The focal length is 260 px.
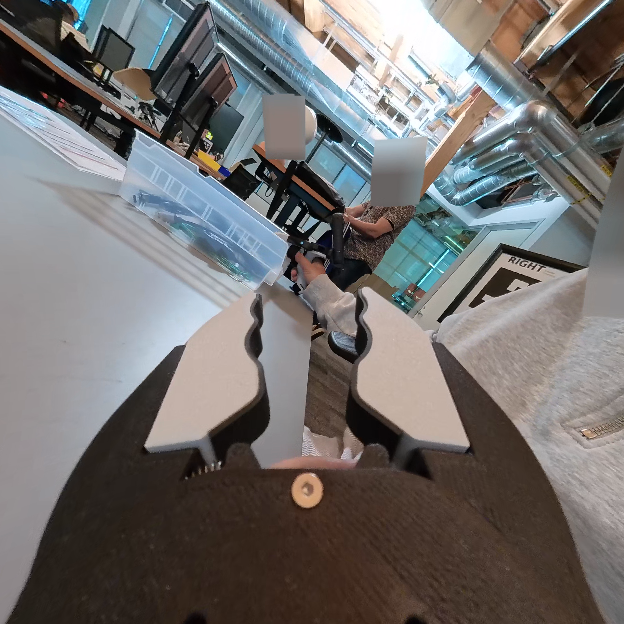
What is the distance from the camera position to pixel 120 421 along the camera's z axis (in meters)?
0.067

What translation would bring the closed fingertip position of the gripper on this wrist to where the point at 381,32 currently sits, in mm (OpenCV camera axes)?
(924, -3700, 3335)

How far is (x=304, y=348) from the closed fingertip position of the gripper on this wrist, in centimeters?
25.4

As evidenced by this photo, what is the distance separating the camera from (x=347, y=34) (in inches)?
154.57

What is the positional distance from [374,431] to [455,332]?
346 millimetres

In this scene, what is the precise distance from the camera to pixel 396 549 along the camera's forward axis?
4.3cm

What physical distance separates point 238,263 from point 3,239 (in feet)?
0.896

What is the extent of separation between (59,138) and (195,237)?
315 millimetres

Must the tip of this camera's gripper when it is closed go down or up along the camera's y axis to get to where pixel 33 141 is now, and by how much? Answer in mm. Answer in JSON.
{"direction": "up", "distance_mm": 239}

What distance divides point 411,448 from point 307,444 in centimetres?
29.7

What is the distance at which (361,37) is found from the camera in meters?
3.204

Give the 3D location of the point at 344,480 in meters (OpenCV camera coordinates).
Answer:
(0.006, 0.033, 0.052)

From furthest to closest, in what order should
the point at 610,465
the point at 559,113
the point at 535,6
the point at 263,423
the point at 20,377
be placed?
the point at 535,6 → the point at 559,113 → the point at 610,465 → the point at 20,377 → the point at 263,423

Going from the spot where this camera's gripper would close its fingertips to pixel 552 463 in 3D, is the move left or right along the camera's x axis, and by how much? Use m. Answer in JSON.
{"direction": "right", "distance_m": 0.188}

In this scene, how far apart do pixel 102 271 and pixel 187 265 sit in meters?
0.136

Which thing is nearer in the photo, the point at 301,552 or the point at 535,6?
the point at 301,552

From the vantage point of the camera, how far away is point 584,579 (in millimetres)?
43

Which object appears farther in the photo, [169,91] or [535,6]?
[535,6]

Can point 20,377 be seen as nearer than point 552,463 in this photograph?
Yes

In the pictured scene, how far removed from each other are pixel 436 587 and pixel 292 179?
1.848 m

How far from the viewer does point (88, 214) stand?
0.307 metres

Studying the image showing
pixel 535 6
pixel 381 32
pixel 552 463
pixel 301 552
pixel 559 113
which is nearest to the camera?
pixel 301 552

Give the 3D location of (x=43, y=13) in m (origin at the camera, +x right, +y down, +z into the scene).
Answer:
(-2.244, -2.496, 2.189)

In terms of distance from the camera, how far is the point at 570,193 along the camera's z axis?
228.6 centimetres

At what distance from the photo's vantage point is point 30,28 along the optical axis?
2.115 metres

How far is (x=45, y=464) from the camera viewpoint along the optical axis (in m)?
0.109

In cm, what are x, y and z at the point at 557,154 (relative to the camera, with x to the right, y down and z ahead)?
(192.9, -123.3, 205.4)
